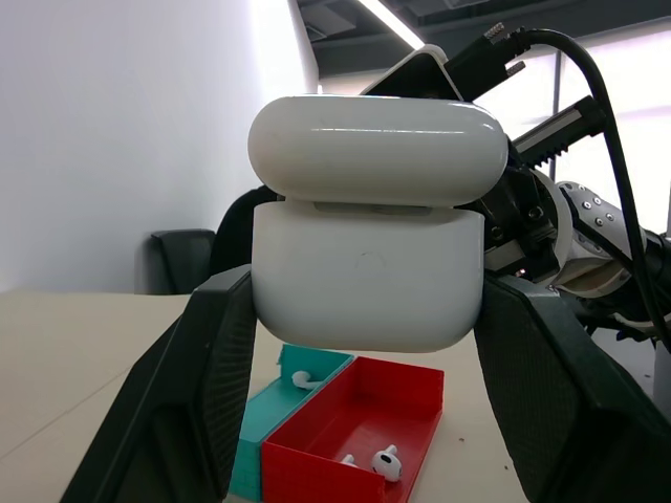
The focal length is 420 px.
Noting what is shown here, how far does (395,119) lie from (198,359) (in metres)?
0.05

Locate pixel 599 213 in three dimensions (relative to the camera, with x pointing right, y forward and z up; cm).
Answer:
(15.8, 24.5, 2.4)

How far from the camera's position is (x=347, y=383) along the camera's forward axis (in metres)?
0.36

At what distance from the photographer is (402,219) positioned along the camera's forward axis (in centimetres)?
8.7

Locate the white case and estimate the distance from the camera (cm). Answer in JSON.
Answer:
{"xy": [367, 272], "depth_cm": 8.5}

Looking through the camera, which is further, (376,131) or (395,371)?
(395,371)

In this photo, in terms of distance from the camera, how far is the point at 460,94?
161 millimetres

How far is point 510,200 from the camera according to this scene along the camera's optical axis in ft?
0.50

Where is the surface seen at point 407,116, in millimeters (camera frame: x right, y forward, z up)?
(13, 76, 25)

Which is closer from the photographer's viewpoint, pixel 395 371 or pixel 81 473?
pixel 81 473

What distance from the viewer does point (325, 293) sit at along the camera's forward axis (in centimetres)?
8.5

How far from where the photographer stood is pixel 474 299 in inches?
3.40

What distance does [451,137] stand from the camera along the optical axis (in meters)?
0.07

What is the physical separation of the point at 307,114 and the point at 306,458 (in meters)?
0.20

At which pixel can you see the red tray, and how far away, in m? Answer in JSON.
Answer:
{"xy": [362, 424], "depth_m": 0.328}

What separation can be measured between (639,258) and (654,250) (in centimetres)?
7.7

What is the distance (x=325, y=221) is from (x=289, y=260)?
1.1 cm

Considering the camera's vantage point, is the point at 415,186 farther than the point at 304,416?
No

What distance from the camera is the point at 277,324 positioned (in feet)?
0.29
